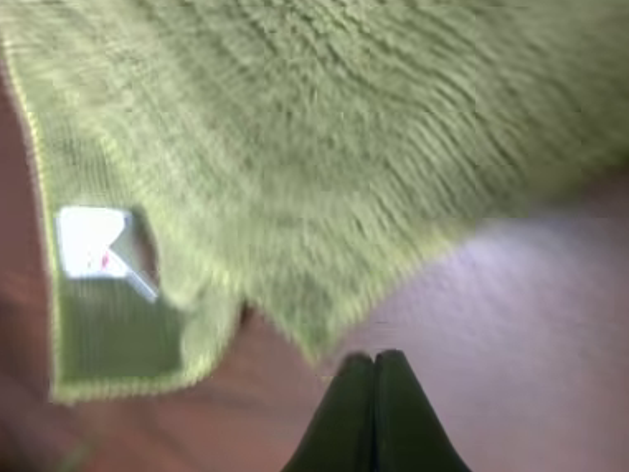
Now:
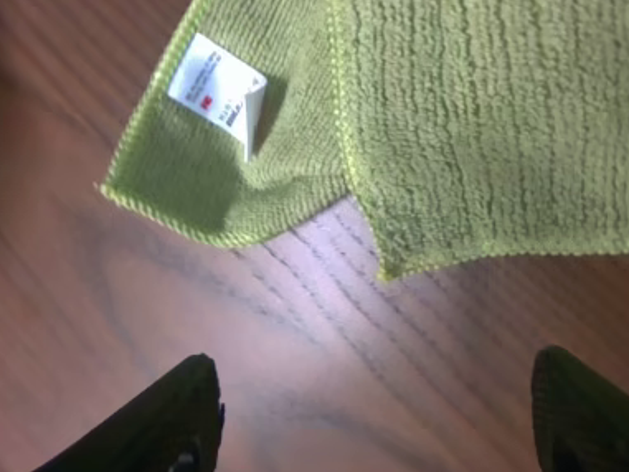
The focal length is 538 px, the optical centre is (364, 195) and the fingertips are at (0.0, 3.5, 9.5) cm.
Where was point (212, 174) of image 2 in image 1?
[149, 318]
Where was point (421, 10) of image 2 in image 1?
[155, 98]
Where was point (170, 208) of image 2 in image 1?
[128, 370]
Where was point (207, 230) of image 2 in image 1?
[172, 370]
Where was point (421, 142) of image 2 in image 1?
[234, 219]
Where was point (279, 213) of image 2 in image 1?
[212, 324]
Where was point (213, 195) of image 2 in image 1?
[161, 335]
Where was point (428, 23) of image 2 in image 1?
[166, 108]
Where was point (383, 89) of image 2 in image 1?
[177, 187]
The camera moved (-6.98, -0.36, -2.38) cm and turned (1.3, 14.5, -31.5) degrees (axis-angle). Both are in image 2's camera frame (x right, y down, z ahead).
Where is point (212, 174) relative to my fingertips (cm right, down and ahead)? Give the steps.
Same point in image 1: (149, 318)
Lens distortion: small
Without the rotation = (149, 318) rotated by (-1.3, -14.5, 31.5) degrees = (-70, 158)
Shift in x = -70 - 212 = -282 px
Pixels from centre = -70 - 364 = -434 px
Depth = (focal length * move right - pixels from centre * move ahead) / shift = (538 * (-6.98) - (-434) * (-2.38)) / (-282) = (-3755.24 - 1032.92) / (-282) = -4788.16 / (-282) = 17.0 cm
Right of the camera = (x - centre x) * depth / focal length = (212 - 364) * 17.0 / 538 = -4.8 cm
Down from the camera = (y - centre y) * depth / focal length = (174 - 195) * 17.0 / 538 = -0.7 cm
From the fingertips = (right, down, depth) - fingertips = (-4.8, -0.7, 17.0) - (0.0, 3.5, 9.5) = (-4.8, -4.2, 7.5) cm
Would the fingertips close on that exact spot? no
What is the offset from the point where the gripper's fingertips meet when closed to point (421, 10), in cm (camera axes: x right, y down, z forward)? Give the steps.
Same point in image 1: (155, 98)
Lens distortion: small
Without the rotation = (155, 98) rotated by (-1.3, -14.5, 31.5) degrees = (81, -47)
Shift in x = 81 - 421 = -340 px
Pixels from centre = 81 - 364 = -283 px
Depth = (focal length * move right - pixels from centre * move ahead) / shift = (538 * (-6.98) - (-283) * (-2.38)) / (-340) = (-3755.24 - 673.54) / (-340) = -4428.78 / (-340) = 13.0 cm
Right of the camera = (x - centre x) * depth / focal length = (421 - 364) * 13.0 / 538 = 1.4 cm
Down from the camera = (y - centre y) * depth / focal length = (10 - 195) * 13.0 / 538 = -4.5 cm
From the fingertips = (right, down, depth) - fingertips = (1.4, -4.5, 13.0) - (0.0, 3.5, 9.5) = (1.4, -8.0, 3.5) cm
Would the fingertips close on that exact spot? no
